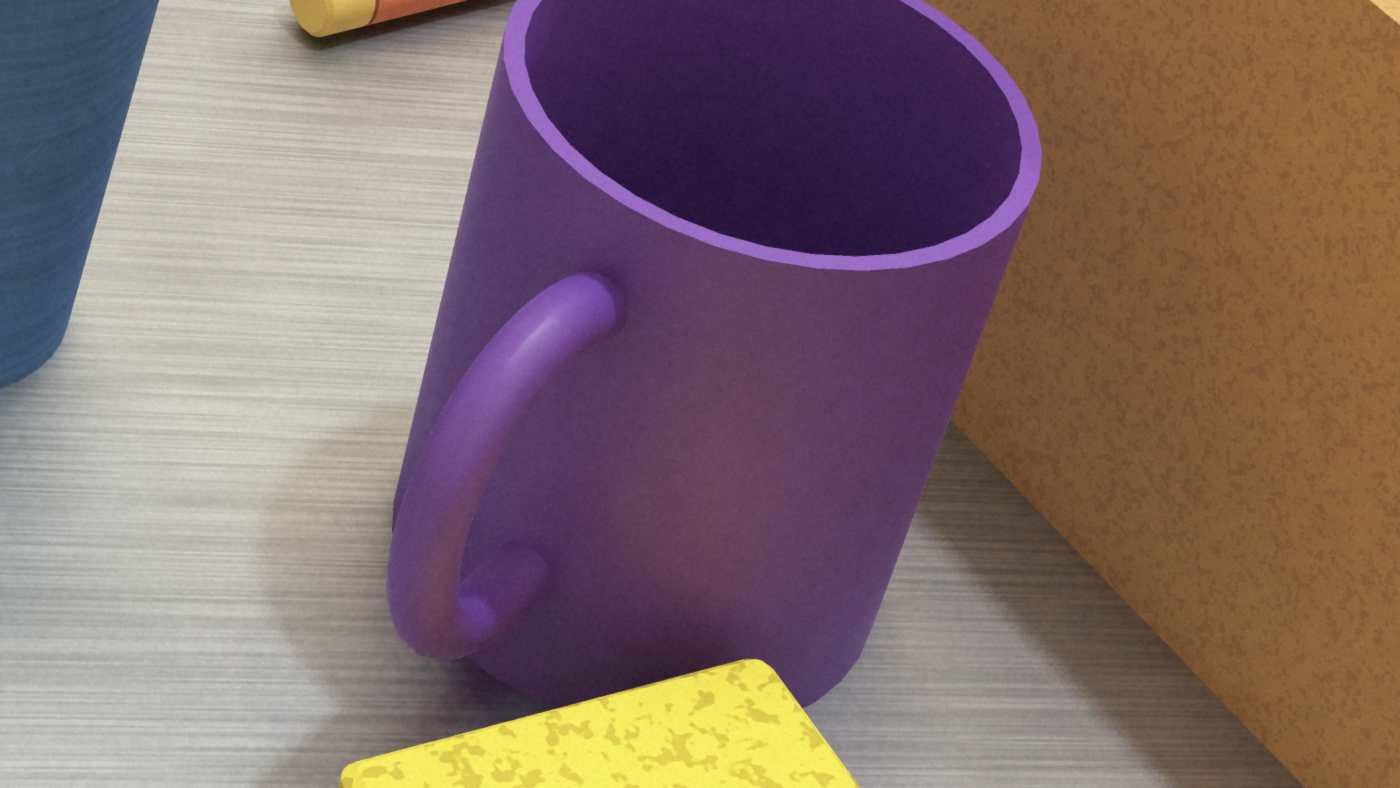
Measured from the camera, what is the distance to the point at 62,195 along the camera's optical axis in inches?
19.75

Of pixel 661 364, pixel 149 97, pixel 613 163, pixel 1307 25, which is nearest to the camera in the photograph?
pixel 661 364

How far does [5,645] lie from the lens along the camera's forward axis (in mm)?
485

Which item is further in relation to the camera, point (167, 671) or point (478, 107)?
point (478, 107)

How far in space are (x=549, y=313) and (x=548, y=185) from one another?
0.02m

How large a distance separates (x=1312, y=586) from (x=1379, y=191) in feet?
0.22

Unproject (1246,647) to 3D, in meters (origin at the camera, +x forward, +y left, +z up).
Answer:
(0.530, -0.087, -0.041)

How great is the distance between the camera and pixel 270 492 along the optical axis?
0.52 meters

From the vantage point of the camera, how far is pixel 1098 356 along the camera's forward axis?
54.2cm

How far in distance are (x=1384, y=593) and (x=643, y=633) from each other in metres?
0.11

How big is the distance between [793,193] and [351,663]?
0.10 m

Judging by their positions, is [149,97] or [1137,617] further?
[149,97]

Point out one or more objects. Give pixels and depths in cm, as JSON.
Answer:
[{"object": "mug", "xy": [698, 349], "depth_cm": 45.5}]

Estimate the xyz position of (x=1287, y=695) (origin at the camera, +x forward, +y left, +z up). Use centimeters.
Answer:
(52.5, -9.3, -4.8)

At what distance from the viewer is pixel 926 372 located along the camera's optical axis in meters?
0.47

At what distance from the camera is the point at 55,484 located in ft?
1.68

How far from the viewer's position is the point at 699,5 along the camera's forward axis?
19.96 inches

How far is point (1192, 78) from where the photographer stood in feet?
1.67
